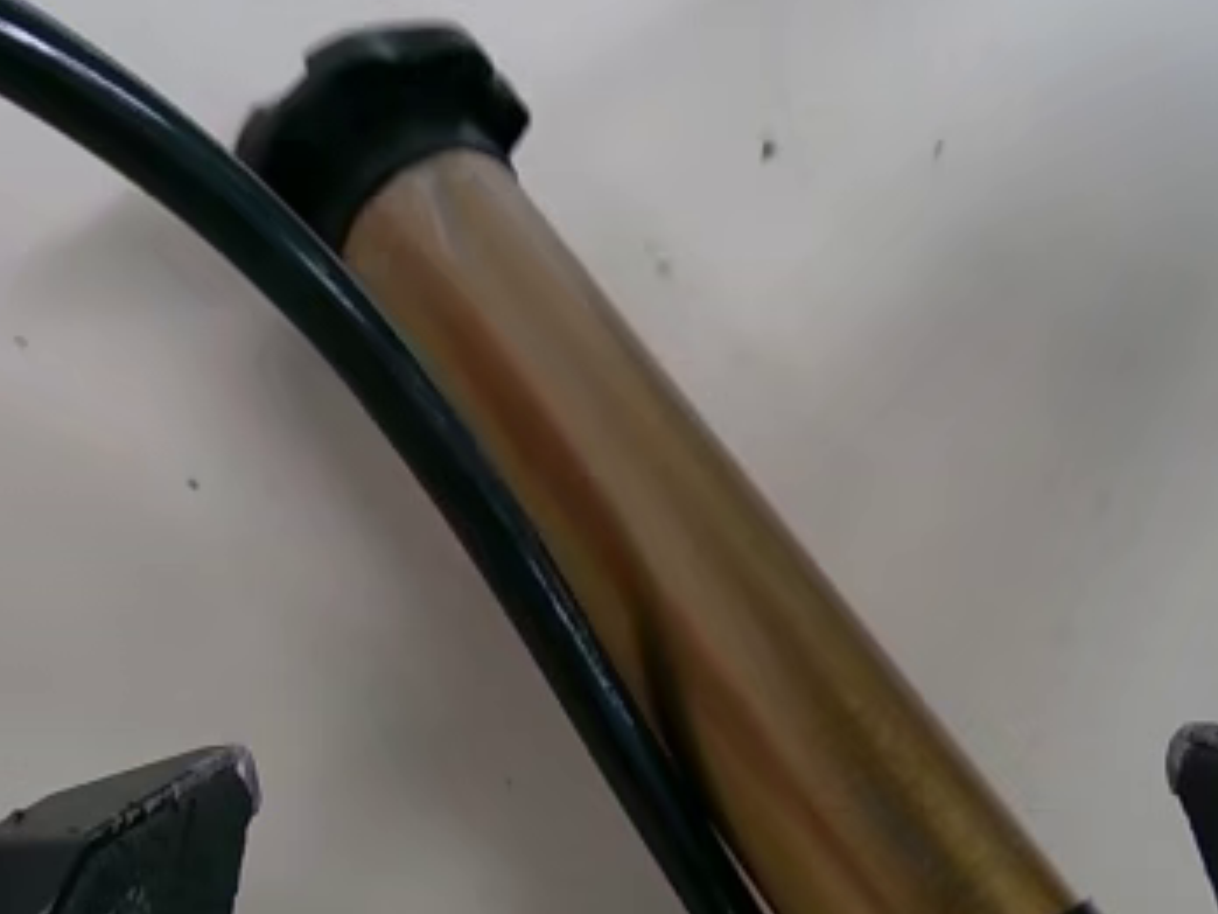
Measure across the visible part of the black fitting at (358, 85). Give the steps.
Physical size ≈ 1.9 cm
Edge pixels: (333, 38), (402, 168)
Apparent size = √((402 − 333)² + (168 − 38)²) = 147 px
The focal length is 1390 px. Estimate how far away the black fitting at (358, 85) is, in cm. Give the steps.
Distance from the camera = focal length × physical size / apparent size = 1390 × 1.9 / 147 = 18.0 cm
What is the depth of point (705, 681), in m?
0.150
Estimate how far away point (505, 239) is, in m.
0.178
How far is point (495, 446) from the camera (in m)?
0.169
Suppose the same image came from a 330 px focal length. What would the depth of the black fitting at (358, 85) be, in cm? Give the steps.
Distance from the camera = focal length × physical size / apparent size = 330 × 1.9 / 147 = 4.3 cm
